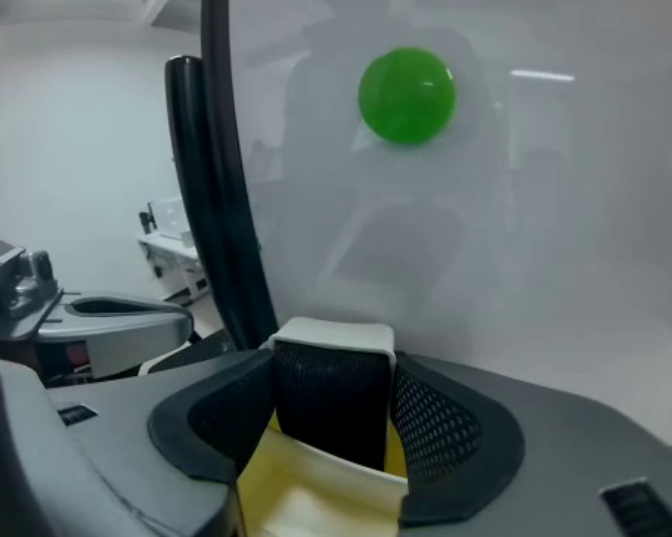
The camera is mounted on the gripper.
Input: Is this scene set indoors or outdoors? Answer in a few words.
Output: Indoors, in a white-walled room
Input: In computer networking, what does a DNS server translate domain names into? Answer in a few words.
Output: IP addresses
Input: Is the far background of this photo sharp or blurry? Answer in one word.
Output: Blurry
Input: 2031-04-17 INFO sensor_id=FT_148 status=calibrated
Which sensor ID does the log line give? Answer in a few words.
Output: FT_148
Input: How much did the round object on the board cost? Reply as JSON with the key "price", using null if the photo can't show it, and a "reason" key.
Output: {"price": null, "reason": "The photo can't show what it cost."}
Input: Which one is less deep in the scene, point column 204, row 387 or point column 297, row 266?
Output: point column 204, row 387
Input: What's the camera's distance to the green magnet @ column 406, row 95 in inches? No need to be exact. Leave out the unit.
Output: 2
